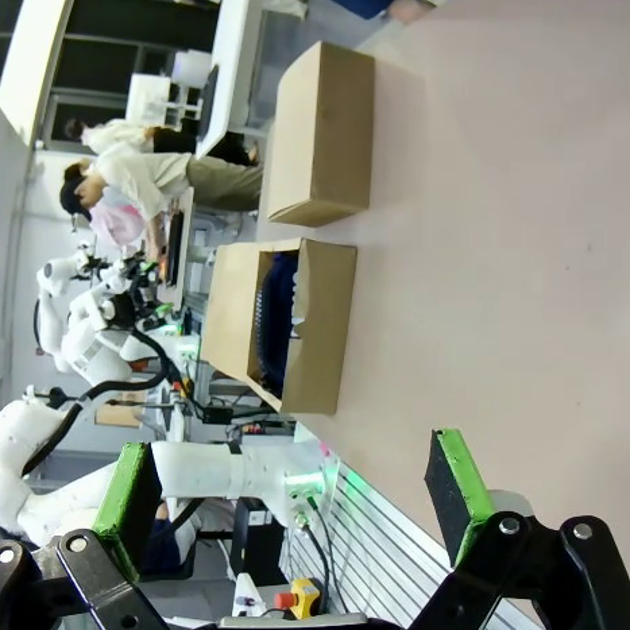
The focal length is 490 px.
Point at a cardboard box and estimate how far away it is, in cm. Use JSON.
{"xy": [325, 265], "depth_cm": 65.9}
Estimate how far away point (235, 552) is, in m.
2.349
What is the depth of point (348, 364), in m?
0.669
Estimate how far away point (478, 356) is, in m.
0.424
